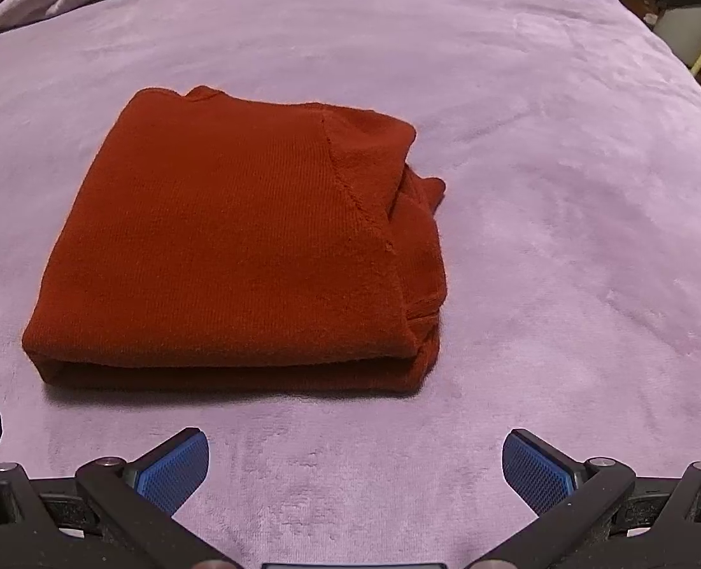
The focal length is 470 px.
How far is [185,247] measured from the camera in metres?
0.236

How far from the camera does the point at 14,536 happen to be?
0.169 ft

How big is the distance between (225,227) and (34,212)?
230mm

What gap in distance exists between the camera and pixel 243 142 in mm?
287

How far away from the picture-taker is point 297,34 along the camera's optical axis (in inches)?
20.28

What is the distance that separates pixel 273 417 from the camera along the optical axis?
226mm

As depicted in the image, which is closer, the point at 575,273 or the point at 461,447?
the point at 461,447

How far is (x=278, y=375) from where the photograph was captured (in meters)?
0.234

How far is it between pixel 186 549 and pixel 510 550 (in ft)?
0.155

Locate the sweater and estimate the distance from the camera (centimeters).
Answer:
(233, 246), 23.6 centimeters

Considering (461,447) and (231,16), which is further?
(231,16)

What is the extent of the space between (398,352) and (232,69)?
38.8 centimetres

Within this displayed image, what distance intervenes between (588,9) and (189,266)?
0.769 metres

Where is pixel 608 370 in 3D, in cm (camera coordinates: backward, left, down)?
(-24.1, -14.9, 4.7)

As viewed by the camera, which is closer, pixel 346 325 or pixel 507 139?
pixel 346 325

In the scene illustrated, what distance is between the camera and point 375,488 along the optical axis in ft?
0.671

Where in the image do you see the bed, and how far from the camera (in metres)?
(538,144), 0.374 metres

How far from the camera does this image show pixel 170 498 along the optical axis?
0.099 m

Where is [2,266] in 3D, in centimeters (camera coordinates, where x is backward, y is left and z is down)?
(-30.2, 27.6, -2.0)
